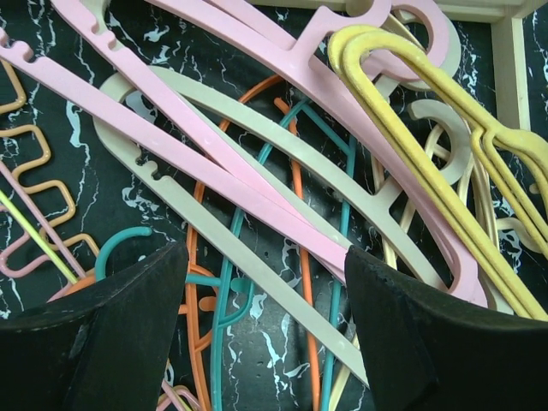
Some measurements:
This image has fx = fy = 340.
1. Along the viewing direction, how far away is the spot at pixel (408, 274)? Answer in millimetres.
291 millimetres.
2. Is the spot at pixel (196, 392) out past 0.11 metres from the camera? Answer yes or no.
Yes.
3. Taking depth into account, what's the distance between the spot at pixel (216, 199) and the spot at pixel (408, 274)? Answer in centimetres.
17.8 centimetres.
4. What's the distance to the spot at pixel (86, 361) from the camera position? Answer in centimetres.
6.9 centimetres.
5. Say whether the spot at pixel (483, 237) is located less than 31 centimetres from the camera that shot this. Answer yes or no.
Yes.
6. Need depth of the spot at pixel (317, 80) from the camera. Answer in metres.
0.248 metres.
